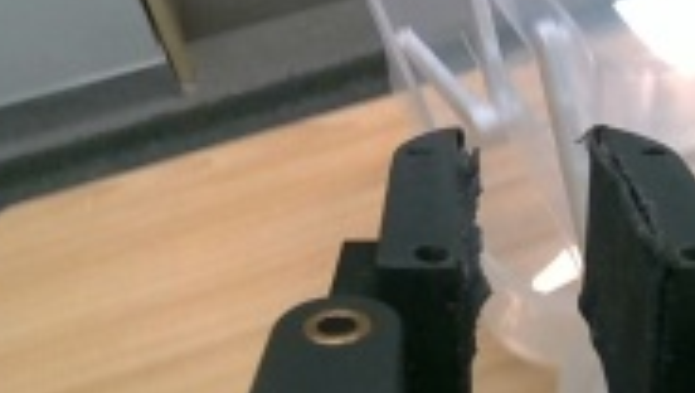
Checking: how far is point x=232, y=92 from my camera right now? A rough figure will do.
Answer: 5 ft
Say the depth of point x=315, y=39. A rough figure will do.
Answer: 5 ft
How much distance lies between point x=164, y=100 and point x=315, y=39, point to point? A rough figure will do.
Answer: 1 ft
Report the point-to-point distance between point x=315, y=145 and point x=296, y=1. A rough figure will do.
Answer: 4 ft
